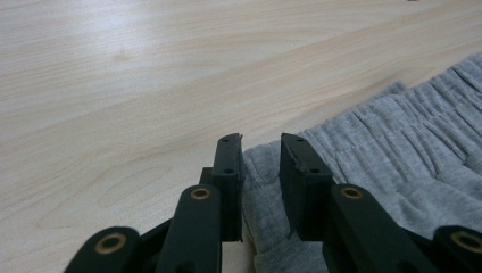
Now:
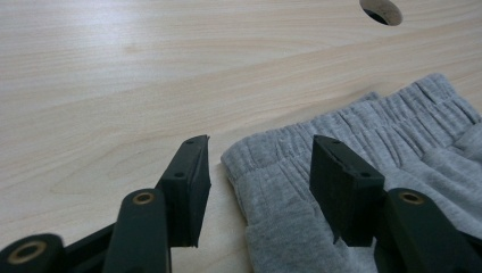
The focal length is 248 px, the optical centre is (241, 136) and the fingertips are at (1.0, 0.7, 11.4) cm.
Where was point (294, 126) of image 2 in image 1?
[302, 134]
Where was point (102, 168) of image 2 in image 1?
[93, 196]
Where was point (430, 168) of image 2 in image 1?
[477, 176]
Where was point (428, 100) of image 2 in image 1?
[469, 88]
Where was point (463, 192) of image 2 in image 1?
out of view
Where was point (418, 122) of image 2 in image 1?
[458, 116]
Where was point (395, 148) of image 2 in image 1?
[427, 152]
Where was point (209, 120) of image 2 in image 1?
[209, 130]
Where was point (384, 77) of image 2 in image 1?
[411, 62]
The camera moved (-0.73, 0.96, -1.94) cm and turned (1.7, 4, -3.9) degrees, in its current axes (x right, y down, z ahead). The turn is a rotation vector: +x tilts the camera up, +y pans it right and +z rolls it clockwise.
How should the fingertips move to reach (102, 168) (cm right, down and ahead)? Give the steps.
Same point in image 1: (93, 196)
Lens distortion: small
Corrected for the turn = (93, 196) rotated by (-1.7, -4, 3.9) degrees = (63, 195)
Shift in x = 63 - 102 = -39 px
Pixels from centre = 63 - 241 = -178 px
Depth = (focal length * move right - pixels from centre * move ahead) / shift = (248 * (-0.73) - (-178) * (-1.94)) / (-39) = (-181.04 - 345.32) / (-39) = -526.36 / (-39) = 13.5 cm
Right of the camera = (x - centre x) * depth / focal length = (102 - 241) * 13.5 / 248 = -7.6 cm
Down from the camera = (y - centre y) * depth / focal length = (168 - 136) * 13.5 / 248 = 1.7 cm
From the fingertips = (right, down, depth) - fingertips = (-7.6, 1.7, 13.5) - (1.0, 0.7, 11.4) = (-8.6, 1.0, 2.1) cm
Between the fingers? no
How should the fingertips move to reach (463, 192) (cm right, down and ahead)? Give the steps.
Same point in image 1: out of view, so can't triangulate
Depth ≈ 14.5 cm
Right of the camera = (x - centre x) * depth / focal length = (463 - 241) * 14.5 / 248 = 13.0 cm
Down from the camera = (y - centre y) * depth / focal length = (192 - 136) * 14.5 / 248 = 3.3 cm
From the fingertips = (right, down, depth) - fingertips = (13.0, 3.3, 14.5) - (1.0, 0.7, 11.4) = (12.0, 2.6, 3.1) cm
Between the fingers? no
